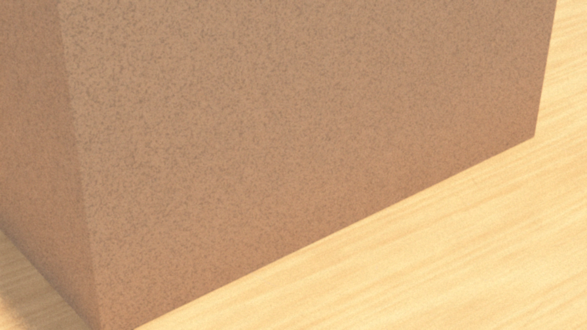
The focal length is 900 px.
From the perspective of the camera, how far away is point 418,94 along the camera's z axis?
0.593 meters

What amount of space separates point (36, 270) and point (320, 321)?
0.181 metres

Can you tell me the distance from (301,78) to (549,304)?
199 mm

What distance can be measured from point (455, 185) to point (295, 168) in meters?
0.155

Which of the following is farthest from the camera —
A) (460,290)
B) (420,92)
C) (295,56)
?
(420,92)

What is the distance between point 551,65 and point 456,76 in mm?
249

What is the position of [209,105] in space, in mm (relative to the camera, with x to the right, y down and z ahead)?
(-45, -32, 481)

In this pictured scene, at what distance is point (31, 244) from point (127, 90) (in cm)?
15.9

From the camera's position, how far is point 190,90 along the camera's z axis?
46.8 cm

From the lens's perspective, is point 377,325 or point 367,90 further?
point 367,90

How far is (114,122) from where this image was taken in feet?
1.463

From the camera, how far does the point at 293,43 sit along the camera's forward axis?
50.1cm

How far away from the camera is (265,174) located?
0.530 metres

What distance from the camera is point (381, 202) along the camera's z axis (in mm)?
615

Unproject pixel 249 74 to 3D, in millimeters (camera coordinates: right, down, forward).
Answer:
(-24, -49, 490)

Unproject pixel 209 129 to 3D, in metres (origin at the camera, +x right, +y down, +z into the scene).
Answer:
(-0.046, -0.019, 0.488)

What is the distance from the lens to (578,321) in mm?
522

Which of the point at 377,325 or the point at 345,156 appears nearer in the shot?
the point at 377,325

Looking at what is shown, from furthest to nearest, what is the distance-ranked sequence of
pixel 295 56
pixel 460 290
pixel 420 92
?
pixel 420 92, pixel 460 290, pixel 295 56

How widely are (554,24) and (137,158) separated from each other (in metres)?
0.578

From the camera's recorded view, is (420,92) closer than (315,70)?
No

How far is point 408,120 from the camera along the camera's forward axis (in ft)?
1.957

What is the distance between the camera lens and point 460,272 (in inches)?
22.09
